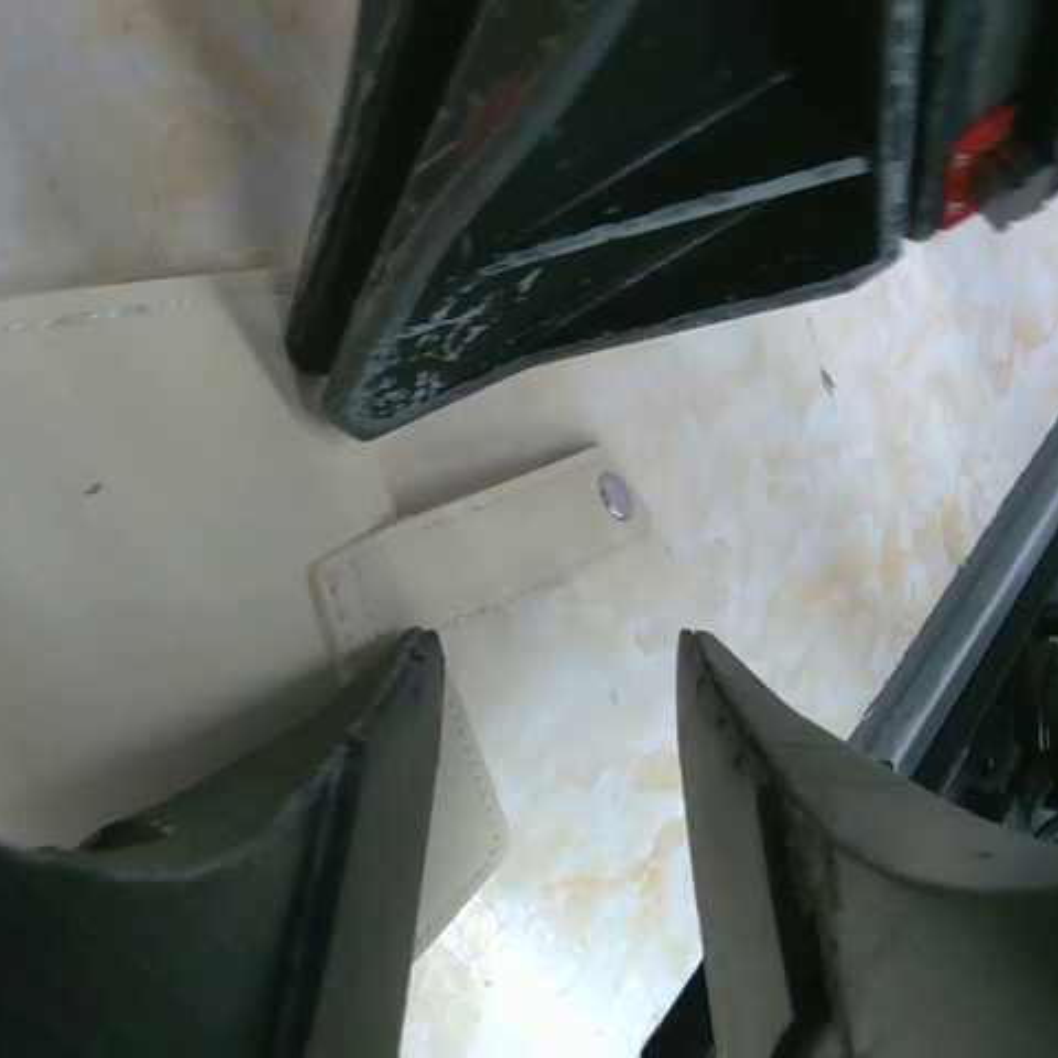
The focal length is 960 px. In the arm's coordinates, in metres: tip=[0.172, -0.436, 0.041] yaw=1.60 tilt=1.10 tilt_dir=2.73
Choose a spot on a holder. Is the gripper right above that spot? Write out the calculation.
Holder: at (45, 552)
Spot straight below the gripper: (451, 645)
Error right in the image ~ -0.070 m
Error up in the image ~ 0.014 m
Image right, in the arm's axes = (cos(yaw), sin(yaw)) = (cos(1.60), sin(1.60)) = (-0.029, 1.000)
Image up, in the arm's axes = (-sin(yaw), cos(yaw)) = (-1.000, -0.029)
Move = error right * image right + error up * image up = -0.070 * (-0.029, 1.000) + 0.014 * (-1.000, -0.029) = (-0.012, -0.070) m
Goal = tip + move = (0.172, -0.436) + (-0.012, -0.070) = (0.160, -0.506) m
Length of the move = sqrt((-0.012)**2 + (-0.070)**2) = 0.071 m
Lined up (within 0.02 m)? 0.071 >= 0.02, so no
